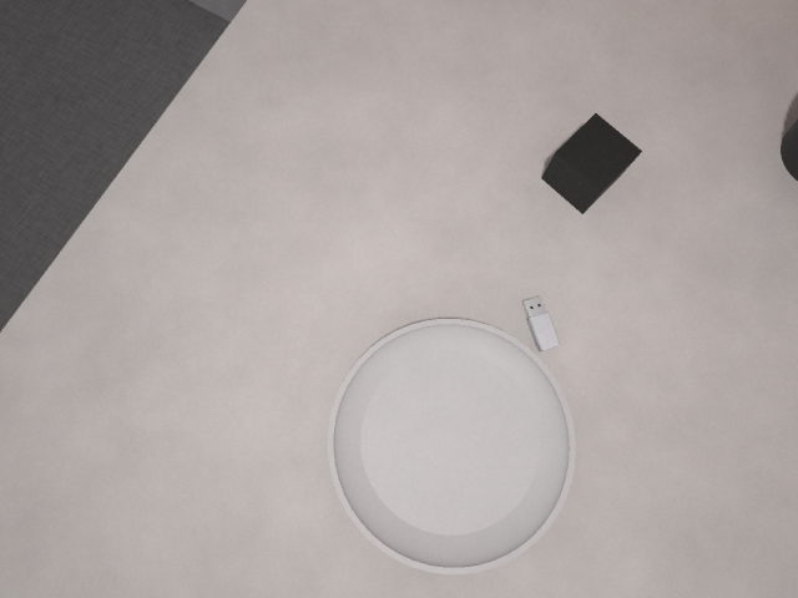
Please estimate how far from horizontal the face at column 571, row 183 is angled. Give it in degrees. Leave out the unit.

90

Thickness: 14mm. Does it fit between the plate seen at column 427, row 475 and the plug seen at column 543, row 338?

no

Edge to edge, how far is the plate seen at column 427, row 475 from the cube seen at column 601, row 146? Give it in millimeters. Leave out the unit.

104

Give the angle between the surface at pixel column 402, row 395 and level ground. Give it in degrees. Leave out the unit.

0

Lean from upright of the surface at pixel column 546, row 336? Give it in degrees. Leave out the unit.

88

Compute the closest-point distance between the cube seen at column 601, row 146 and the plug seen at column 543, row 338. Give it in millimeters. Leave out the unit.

69

